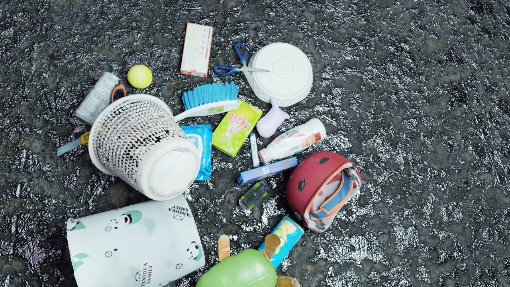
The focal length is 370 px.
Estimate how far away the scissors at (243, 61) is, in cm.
106.1
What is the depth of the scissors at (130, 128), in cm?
98.4
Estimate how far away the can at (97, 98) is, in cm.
97.8
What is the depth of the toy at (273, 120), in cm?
105.0
